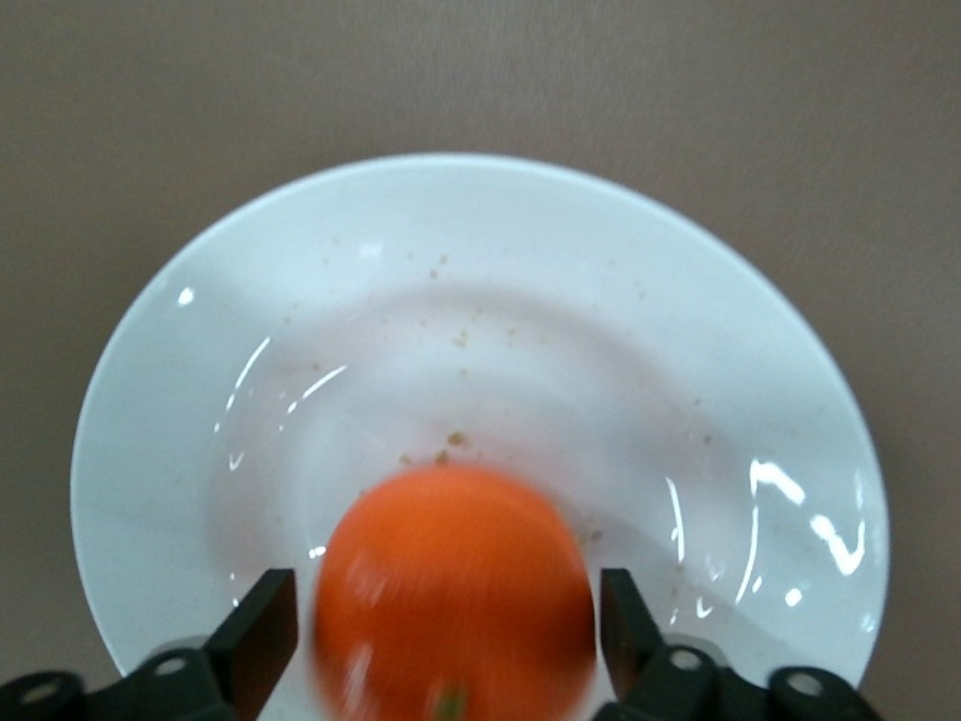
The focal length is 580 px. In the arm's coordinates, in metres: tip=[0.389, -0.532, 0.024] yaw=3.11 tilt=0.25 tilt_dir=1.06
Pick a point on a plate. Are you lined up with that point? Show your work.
Plate: at (521, 316)
Where the gripper would land: (464, 526)
Gap right in the image ≈ 0.019 m
Gap up in the image ≈ 0.072 m
Image right, in the arm's axes = (cos(yaw), sin(yaw)) = (cos(3.11), sin(3.11)) = (-1.000, 0.032)
Image up, in the arm's axes = (-sin(yaw), cos(yaw)) = (-0.032, -1.000)
Move = gap right · image right + gap up · image up = 0.019 · (-1.000, 0.032) + 0.072 · (-0.032, -1.000) = (-0.021, -0.071) m
New position = tip + move = (0.389, -0.532) + (-0.021, -0.071) = (0.368, -0.603) m
Distance to move = √((-0.021)² + (-0.071)²) = 0.074 m
Lined up (within 0.02 m)? 0.074 ≥ 0.02, so no
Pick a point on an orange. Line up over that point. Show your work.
Orange: at (455, 607)
Where the gripper would land: (464, 526)
Gap right in the image ≈ 0.008 m
Gap up in the image ≈ 0.022 m, ignoring height (the point only appears below the landing spot because of the viewpoint)
Image right, in the arm's axes = (cos(yaw), sin(yaw)) = (cos(3.11), sin(3.11)) = (-1.000, 0.032)
Image up, in the arm's axes = (-sin(yaw), cos(yaw)) = (-0.032, -1.000)
Move = gap right · image right + gap up · image up = 0.008 · (-1.000, 0.032) + 0.022 · (-0.032, -1.000) = (-0.009, -0.022) m
New position = tip + move = (0.389, -0.532) + (-0.009, -0.022) = (0.380, -0.554) m
Distance to move = √((-0.009)² + (-0.022)²) = 0.024 m
Lined up before the move (within 0.02 m)? 0.024 ≥ 0.02, so no
